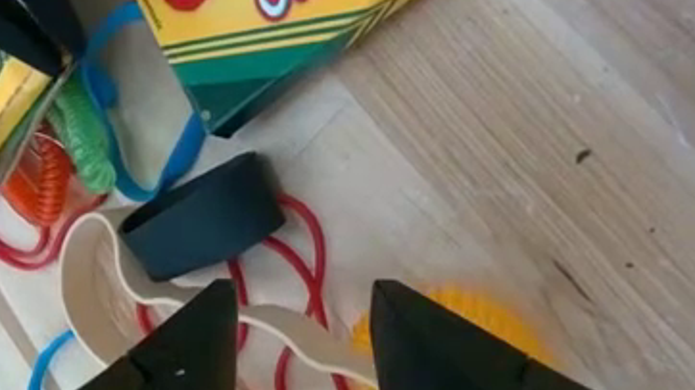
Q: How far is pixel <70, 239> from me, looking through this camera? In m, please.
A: about 0.195 metres
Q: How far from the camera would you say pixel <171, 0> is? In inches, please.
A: about 6.0 inches
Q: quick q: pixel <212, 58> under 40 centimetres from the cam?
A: yes
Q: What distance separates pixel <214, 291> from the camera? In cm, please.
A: about 9.7 centimetres
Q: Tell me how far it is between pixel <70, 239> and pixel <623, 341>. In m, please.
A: about 0.158 metres
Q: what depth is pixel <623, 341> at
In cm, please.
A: about 13.7 centimetres
